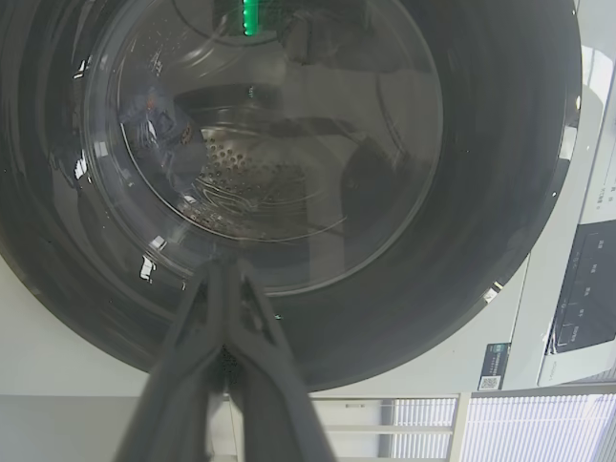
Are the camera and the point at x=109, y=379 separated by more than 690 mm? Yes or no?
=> No
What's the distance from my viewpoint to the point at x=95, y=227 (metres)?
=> 0.369 m.
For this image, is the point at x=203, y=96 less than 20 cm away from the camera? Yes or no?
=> No
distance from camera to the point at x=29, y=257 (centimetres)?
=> 35.3 cm.
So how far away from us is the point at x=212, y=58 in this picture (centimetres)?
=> 34.7 cm from the camera.
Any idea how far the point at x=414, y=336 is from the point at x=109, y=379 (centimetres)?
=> Around 31.7 cm.
